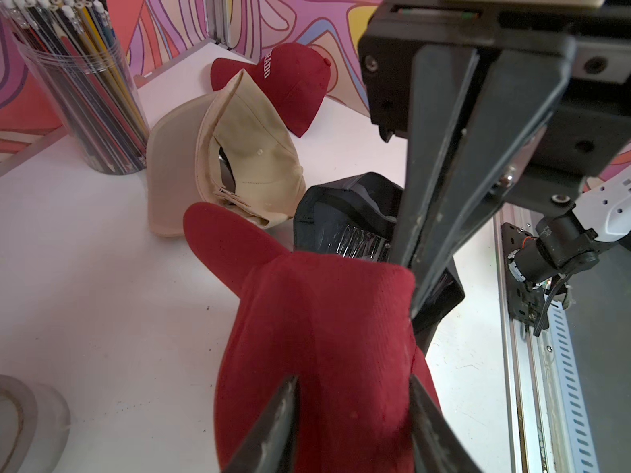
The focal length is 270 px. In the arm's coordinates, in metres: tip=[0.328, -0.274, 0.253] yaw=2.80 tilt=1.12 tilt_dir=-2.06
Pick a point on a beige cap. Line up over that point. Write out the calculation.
Beige cap: at (230, 119)
Where the gripper would land: (348, 390)
Offset right in the image ≈ -0.122 m
Offset up in the image ≈ 0.322 m
Image right, in the arm's axes = (cos(yaw), sin(yaw)) = (cos(2.80), sin(2.80)) = (-0.942, 0.335)
Image up, in the arm's axes = (-sin(yaw), cos(yaw)) = (-0.335, -0.942)
Move = offset right × image right + offset up × image up = -0.122 × (-0.942, 0.335) + 0.322 × (-0.335, -0.942) = (0.007, -0.344) m
Goal = tip + move = (0.328, -0.274) + (0.007, -0.344) = (0.335, -0.618) m
Length of the move = √(0.007² + (-0.344)²) = 0.344 m
Already lined up (within 0.02 m)? 0.344 ≥ 0.02, so no
